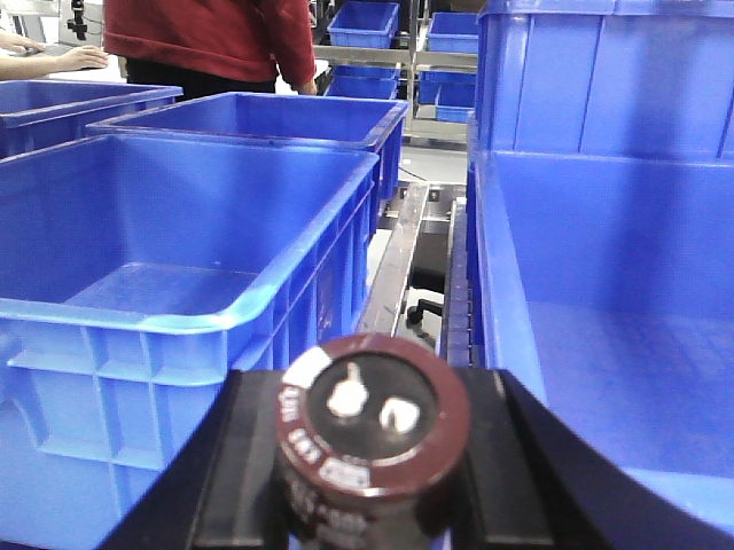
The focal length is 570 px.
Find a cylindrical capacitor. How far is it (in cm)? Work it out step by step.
Location: (373, 415)
Endpoints: (279, 442), (466, 442)
Span in pixels = 466 - 279 = 187 px
True span ≈ 2.7 cm
Depth = focal length · true span / span in pixels = 570 · 2.7 / 187 = 8.2 cm
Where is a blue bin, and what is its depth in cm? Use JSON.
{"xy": [166, 264], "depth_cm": 68.1}
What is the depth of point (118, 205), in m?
0.65
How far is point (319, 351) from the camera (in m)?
0.10
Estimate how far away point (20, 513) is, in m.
0.30
